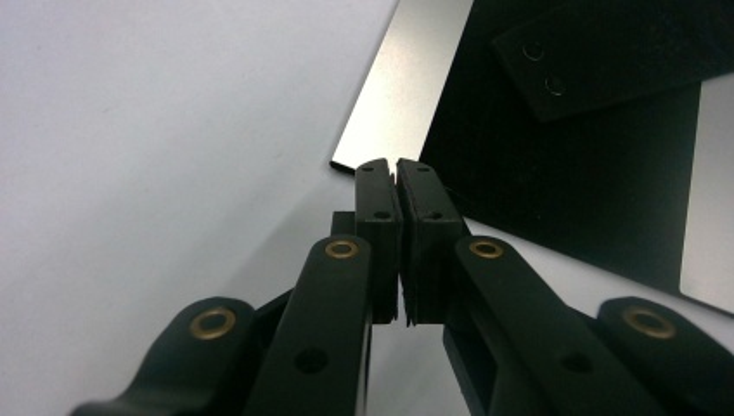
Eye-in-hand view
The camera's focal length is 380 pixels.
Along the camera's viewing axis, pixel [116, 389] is 4.4 in out.
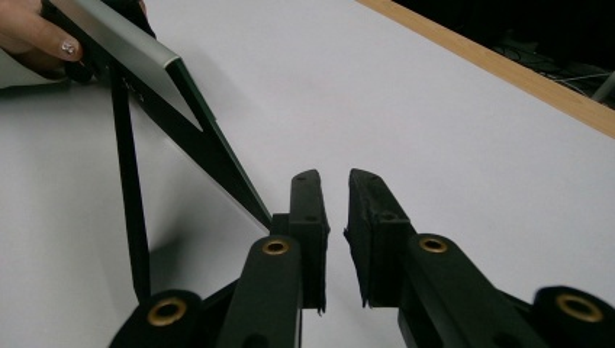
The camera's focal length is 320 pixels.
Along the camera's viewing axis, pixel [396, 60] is 15.5 in out.
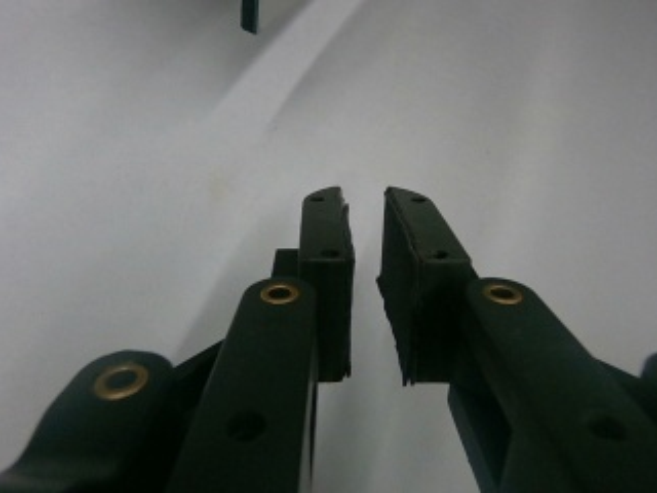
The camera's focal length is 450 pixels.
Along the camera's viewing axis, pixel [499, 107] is 7.1 in out.
